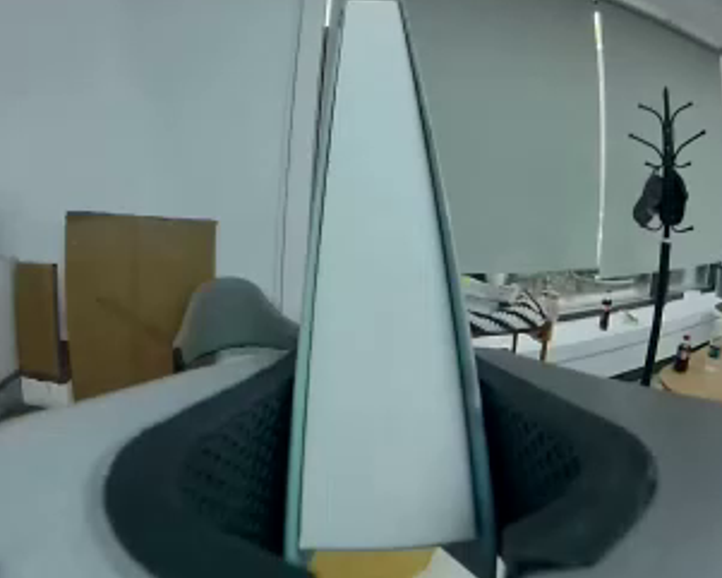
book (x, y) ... (380, 281)
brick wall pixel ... Not visible.
